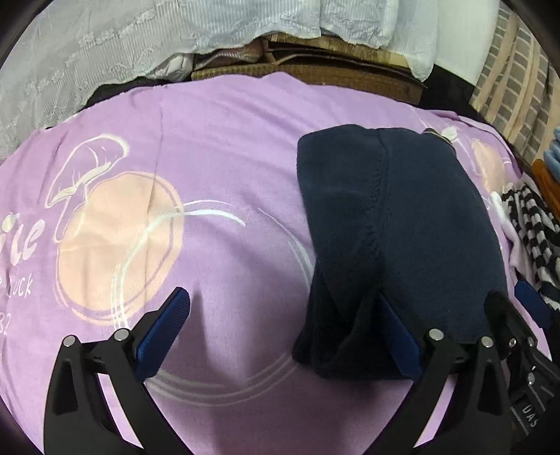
[request] Which is further off, the spot at pixel (x=295, y=300) or the purple blanket near (x=223, y=147)?
[reply] the purple blanket near (x=223, y=147)
[request] Based on this photo, what's the distance between the spot at pixel (x=295, y=300) and the purple blanket near (x=223, y=147)? Measure in millimeters.
[reply] ~171 mm
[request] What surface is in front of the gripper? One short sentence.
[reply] It is a surface covered with a light purple printed cloth.
[request] When you look at this picture and think about how far things are from the camera, which would you say is nearer, the spot at pixel (x=201, y=392) or the spot at pixel (x=251, y=141)?
[reply] the spot at pixel (x=201, y=392)
[request] Estimate depth: the folded navy garment near (x=396, y=224). Measure in millimeters.
[reply] ~119 mm
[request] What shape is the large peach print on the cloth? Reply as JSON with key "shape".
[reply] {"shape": "circle"}
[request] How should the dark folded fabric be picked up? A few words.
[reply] Pinch all layers together, lift gently.
